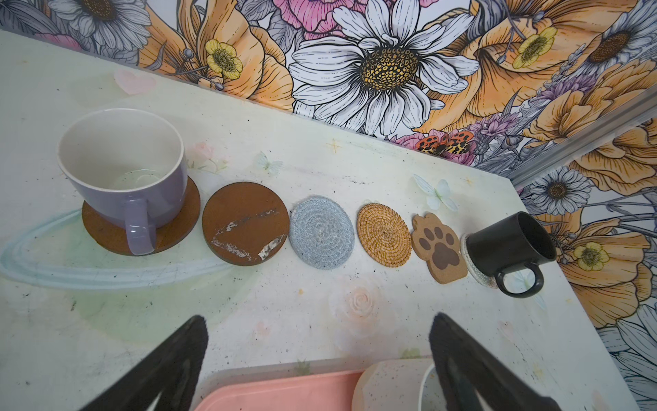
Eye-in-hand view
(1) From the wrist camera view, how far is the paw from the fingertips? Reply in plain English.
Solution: About 15.4 inches.
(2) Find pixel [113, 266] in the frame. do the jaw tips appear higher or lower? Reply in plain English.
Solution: The jaw tips are lower in the frame.
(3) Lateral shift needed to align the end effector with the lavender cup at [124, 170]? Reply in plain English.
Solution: 8.5 inches left, more or less.
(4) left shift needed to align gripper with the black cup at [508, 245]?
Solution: No
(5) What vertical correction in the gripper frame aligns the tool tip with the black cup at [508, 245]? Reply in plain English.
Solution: It's 5.8 inches down in the gripper's frame.
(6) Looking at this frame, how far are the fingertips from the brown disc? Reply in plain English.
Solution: 10.1 inches, roughly.
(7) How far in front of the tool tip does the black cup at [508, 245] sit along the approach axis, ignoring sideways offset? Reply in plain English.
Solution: About 9.5 inches.
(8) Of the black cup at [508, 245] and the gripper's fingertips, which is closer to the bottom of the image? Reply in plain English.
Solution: The gripper's fingertips are nearer the bottom of the image than the black cup at [508, 245].
